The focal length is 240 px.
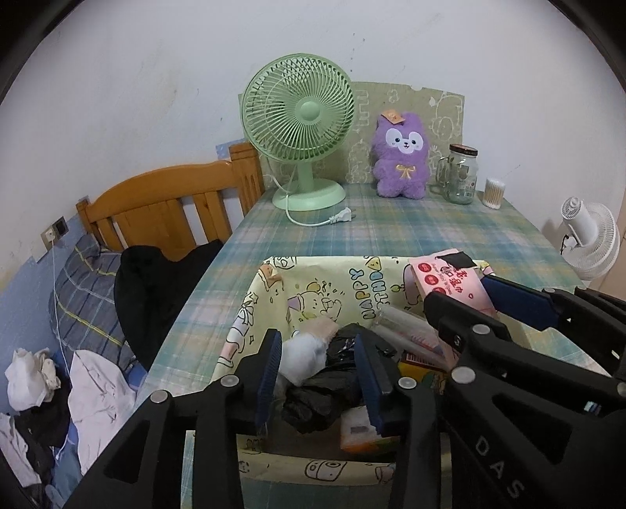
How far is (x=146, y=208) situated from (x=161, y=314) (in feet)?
1.307

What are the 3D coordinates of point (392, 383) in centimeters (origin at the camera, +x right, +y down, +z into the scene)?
(2.7, 3.8, 7.5)

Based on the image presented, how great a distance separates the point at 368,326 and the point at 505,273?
0.869 ft

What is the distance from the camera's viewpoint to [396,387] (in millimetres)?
73

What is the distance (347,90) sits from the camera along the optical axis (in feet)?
1.123

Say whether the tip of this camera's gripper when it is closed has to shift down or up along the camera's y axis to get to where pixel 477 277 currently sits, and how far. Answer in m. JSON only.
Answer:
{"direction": "up", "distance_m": 0.033}

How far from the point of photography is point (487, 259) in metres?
0.323

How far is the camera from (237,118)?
0.516 meters

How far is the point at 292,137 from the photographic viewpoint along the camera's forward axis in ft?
1.195

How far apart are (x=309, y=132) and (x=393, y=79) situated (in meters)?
0.311

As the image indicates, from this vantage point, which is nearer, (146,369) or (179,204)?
(146,369)

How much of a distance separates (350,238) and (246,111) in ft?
0.921

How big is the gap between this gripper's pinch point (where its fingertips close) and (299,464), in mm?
70

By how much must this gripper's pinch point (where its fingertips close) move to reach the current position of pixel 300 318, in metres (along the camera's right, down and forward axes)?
(-0.015, 0.008, 0.098)

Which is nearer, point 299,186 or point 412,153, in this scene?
point 412,153

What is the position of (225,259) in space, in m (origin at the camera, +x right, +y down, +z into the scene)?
(-0.150, -0.025, 0.381)

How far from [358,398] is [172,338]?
24.1 centimetres

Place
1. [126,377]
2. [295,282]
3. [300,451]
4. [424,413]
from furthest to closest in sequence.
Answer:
[126,377] → [295,282] → [300,451] → [424,413]

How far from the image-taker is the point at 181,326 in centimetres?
27.0

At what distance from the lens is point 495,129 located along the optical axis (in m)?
0.439

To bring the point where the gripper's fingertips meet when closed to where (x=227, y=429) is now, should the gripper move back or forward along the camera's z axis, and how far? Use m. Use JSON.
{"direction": "back", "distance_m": 0.076}

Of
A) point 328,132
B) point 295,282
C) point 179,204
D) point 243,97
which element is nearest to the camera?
point 295,282

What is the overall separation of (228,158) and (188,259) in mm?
387

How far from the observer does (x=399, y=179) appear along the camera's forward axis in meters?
0.490

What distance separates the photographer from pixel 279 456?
0.085 m

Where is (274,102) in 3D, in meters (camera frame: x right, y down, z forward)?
(-0.069, -0.284, 0.321)
